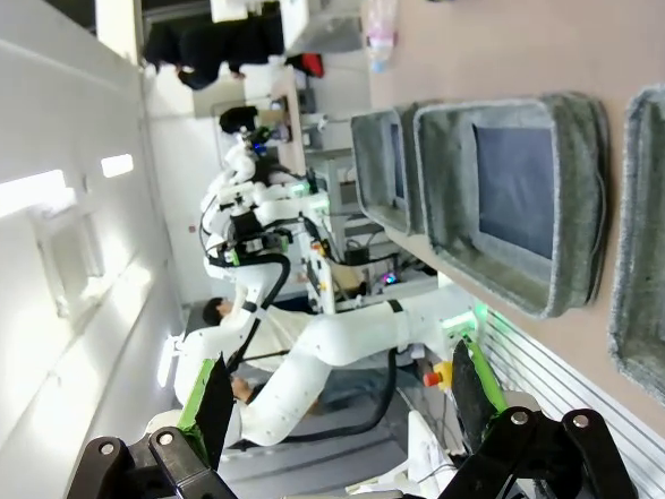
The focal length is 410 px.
Depth to the point at (293, 105), please. Reply in plain English.
I'd say 2.06 m.
How far is the point at (420, 192) from me, looking through this camera? Reply in plain English.
0.60 m from the camera.
Depth to the point at (95, 46), please. Reply in plain English.
3.44 m from the camera.
